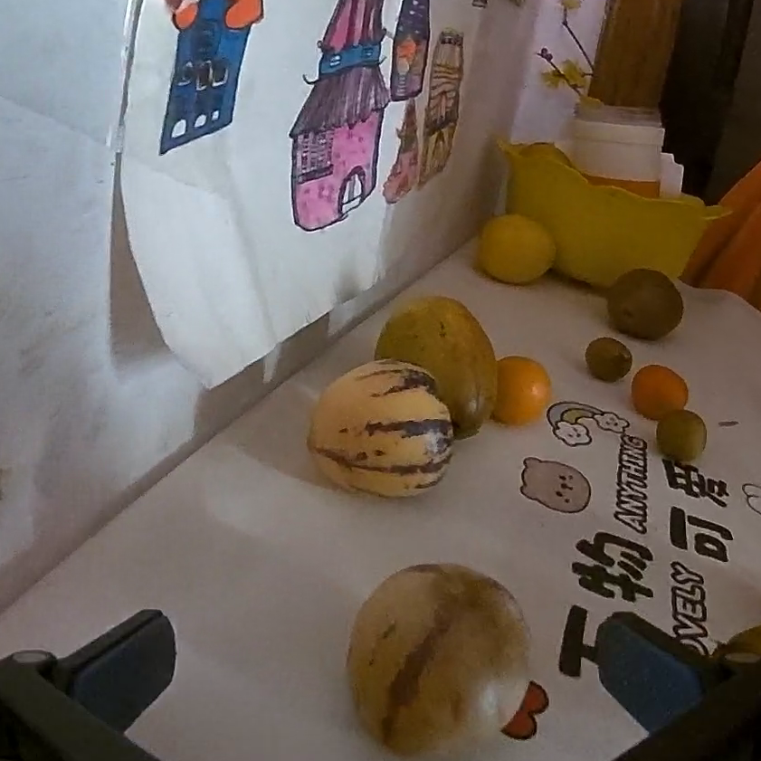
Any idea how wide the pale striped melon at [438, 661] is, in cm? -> About 4.5 centimeters, judging by the image.
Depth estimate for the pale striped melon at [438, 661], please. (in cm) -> Depth: 14.8 centimeters.
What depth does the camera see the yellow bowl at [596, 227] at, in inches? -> Depth: 19.5 inches.
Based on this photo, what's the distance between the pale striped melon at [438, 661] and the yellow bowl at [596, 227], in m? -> Just about 0.443 meters.
